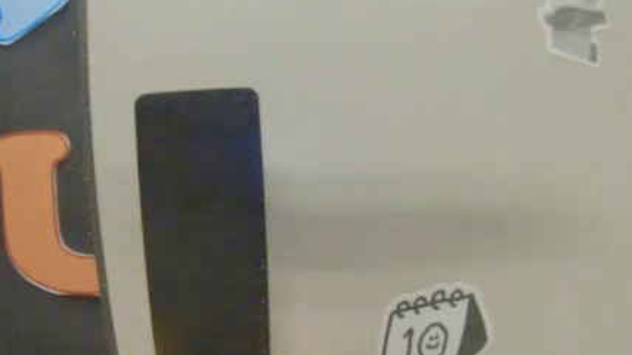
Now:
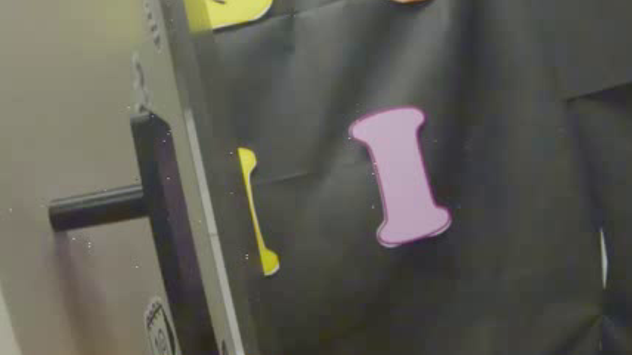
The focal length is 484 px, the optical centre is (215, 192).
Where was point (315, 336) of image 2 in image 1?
hidden
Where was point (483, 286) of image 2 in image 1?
hidden
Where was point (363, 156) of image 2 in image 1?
hidden
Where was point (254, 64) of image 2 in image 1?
hidden
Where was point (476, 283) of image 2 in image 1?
hidden
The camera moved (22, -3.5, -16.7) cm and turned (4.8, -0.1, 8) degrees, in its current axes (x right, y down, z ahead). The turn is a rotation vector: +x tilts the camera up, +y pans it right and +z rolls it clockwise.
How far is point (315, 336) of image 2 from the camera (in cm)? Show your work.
In image 1: hidden, so can't triangulate
Estimated depth ≈ 95.1 cm
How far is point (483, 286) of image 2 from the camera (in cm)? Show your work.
In image 1: hidden, so can't triangulate
Estimated depth ≈ 87.8 cm
